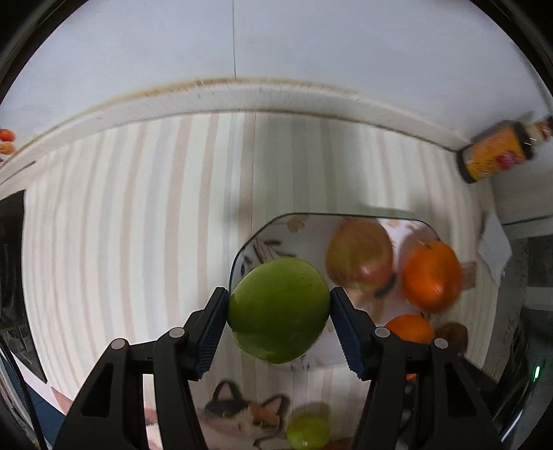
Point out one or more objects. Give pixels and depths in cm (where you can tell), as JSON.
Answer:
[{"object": "green apple", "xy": [278, 309], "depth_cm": 9.1}, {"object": "cat-shaped mat", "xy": [238, 412], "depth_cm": 19.8}, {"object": "patterned plate", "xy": [273, 239], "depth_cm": 20.4}, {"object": "bottle", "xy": [498, 156]}]

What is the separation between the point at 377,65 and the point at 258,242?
229 mm

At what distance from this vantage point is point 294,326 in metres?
0.091

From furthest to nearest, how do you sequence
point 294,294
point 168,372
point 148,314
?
point 148,314 > point 294,294 > point 168,372

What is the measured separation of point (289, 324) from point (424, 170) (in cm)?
31.1

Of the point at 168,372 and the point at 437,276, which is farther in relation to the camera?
the point at 437,276

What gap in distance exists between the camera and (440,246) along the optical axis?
175 millimetres

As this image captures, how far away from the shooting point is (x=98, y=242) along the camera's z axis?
0.196m

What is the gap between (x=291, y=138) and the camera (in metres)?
0.236

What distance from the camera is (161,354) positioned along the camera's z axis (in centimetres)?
5.6

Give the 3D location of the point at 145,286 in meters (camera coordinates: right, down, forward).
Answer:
(-0.150, 0.057, 0.201)

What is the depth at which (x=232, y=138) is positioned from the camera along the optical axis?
0.227 m

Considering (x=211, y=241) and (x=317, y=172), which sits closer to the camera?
(x=211, y=241)

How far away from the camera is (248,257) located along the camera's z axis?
19.5 centimetres

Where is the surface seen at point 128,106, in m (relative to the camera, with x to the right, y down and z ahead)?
(-0.188, -0.161, 0.178)

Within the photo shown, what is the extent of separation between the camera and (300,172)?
0.765 feet

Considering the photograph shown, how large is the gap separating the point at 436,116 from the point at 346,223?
0.242 meters

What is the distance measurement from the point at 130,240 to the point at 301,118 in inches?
10.09
